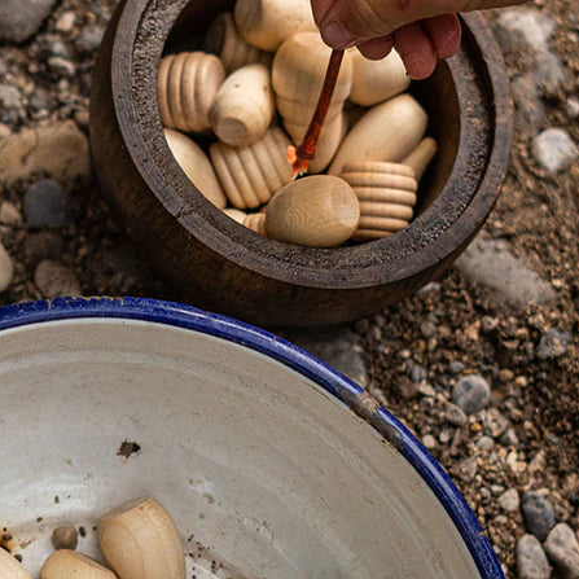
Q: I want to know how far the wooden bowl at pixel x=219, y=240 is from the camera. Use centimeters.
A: Roughly 72.2 cm.
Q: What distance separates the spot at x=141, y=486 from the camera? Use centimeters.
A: It's about 78.6 cm away.
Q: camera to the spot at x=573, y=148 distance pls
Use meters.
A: 0.873 m.
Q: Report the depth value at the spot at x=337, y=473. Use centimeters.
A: 74.8 cm, roughly.
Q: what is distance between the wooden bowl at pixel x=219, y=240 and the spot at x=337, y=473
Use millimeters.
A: Approximately 105 mm.
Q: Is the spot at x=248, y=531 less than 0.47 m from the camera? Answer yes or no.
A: No.
